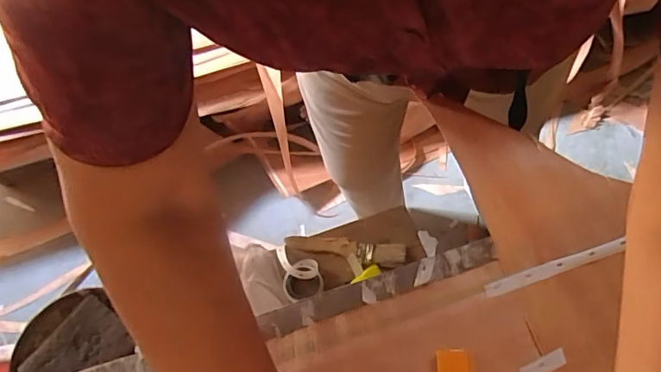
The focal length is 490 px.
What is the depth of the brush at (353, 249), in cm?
70.1
